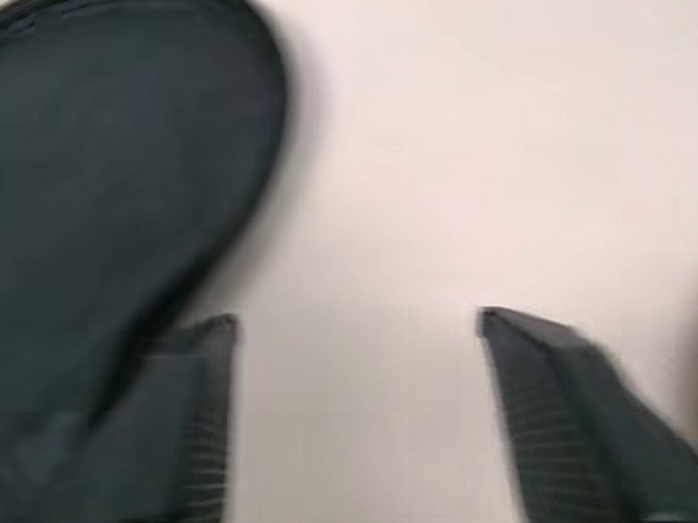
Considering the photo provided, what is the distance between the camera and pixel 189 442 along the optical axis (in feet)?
0.216

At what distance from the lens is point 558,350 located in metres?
0.079

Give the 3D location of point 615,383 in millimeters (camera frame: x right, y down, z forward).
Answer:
(30, 14, 77)

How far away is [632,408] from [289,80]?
207 millimetres

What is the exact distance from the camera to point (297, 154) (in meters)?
0.244

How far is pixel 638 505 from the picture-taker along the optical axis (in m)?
0.063

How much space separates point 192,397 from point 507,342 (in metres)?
0.045

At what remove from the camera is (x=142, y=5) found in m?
0.279

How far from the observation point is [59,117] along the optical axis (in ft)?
0.847

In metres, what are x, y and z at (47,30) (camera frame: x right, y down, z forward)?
(-0.131, -0.100, 0.277)

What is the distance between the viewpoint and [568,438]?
7.3cm

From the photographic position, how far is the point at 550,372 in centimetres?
7.6

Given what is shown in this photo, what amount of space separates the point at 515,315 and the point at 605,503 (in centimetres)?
3.6

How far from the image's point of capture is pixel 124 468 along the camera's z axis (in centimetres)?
6.2

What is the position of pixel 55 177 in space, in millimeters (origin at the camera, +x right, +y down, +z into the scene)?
(-113, -32, 245)
